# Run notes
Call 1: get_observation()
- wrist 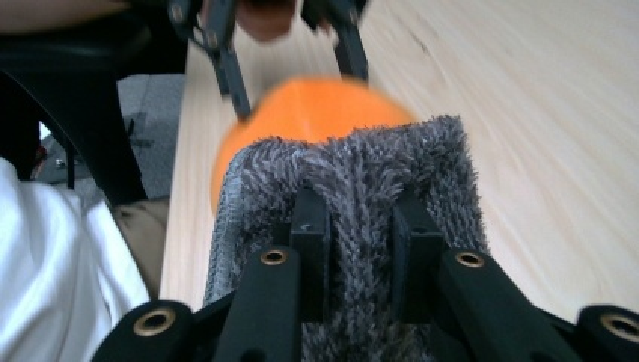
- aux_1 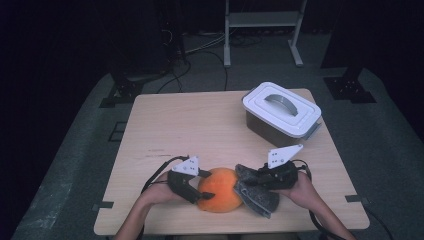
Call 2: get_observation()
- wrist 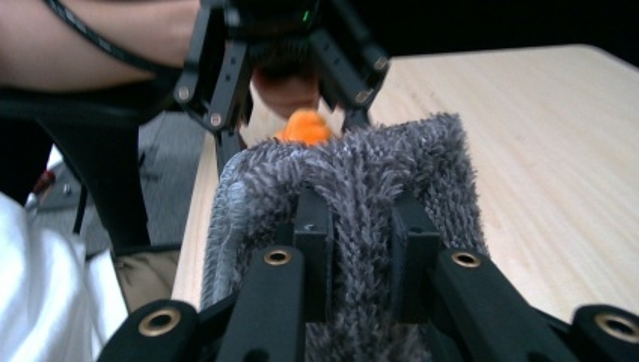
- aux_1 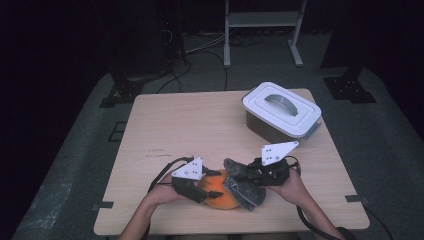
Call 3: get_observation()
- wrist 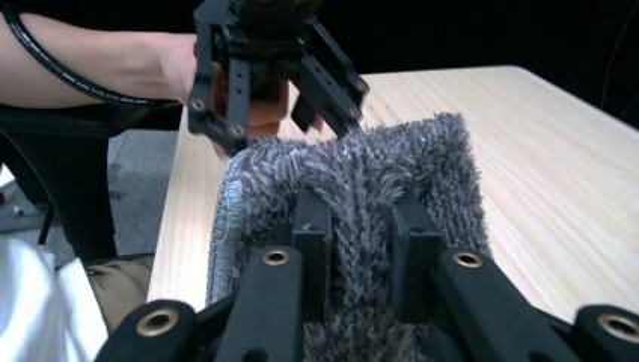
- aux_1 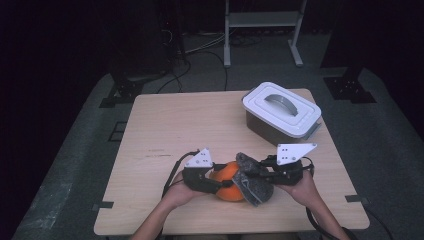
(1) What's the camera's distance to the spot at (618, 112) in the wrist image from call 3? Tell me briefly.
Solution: Somewhere near 51.5 inches.
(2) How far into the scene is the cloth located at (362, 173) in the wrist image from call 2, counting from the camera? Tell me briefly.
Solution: It's about 3.3 inches away.
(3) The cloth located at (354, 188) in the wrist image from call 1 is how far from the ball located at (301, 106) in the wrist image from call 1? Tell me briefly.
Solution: They're about 2.4 inches apart.
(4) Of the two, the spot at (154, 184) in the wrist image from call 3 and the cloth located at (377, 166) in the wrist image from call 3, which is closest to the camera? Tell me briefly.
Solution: the cloth located at (377, 166) in the wrist image from call 3
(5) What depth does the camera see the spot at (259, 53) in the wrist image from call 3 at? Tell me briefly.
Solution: 7.4 inches, roughly.
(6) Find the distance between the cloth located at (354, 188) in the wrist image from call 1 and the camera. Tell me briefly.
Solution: Roughly 3.3 inches from the viewpoint.
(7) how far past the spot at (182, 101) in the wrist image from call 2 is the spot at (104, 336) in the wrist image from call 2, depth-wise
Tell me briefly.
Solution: My estimate is 4.5 inches.
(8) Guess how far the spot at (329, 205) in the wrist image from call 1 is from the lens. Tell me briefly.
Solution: It's 3.3 inches away.
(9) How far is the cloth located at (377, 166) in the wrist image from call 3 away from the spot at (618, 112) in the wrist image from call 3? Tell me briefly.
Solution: Roughly 68.0 inches.
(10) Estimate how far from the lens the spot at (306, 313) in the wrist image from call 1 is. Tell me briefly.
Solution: 2.9 inches or so.
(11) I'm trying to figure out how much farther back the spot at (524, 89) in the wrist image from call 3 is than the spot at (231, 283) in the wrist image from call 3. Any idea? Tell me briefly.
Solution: Roughly 17.7 inches.
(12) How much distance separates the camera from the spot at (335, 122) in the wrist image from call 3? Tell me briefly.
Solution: About 7.8 inches from the camera.
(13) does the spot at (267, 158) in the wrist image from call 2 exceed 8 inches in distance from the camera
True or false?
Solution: false
